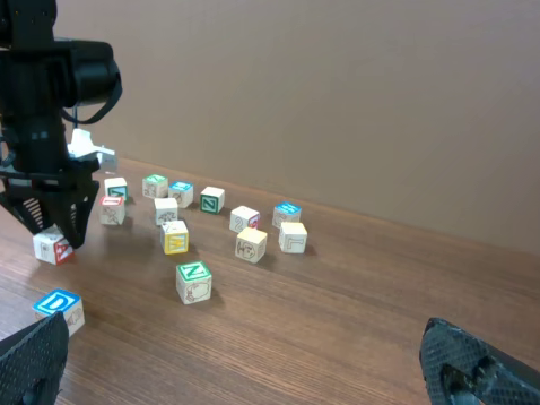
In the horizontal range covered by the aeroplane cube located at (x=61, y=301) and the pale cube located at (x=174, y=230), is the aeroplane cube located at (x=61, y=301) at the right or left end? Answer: left
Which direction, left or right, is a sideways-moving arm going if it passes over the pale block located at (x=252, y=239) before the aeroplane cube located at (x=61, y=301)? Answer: left
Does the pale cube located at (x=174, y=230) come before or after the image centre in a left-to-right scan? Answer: before
